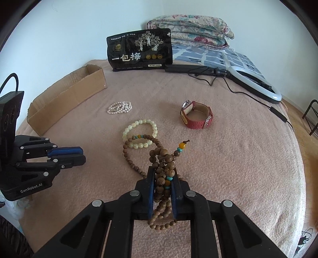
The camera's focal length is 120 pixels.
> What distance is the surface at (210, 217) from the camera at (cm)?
Approximately 5.4 cm.
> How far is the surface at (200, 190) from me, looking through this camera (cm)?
Somewhere near 13.8 cm.
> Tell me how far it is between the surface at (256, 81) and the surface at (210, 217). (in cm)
It comes to 61.8 cm.
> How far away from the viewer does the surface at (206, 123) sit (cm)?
Somewhere near 19.3 cm.
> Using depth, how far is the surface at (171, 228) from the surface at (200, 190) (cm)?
Roughly 6.0 cm in a straight line.
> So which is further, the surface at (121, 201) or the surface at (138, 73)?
The surface at (138, 73).
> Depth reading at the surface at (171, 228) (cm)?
About 11.1 cm.
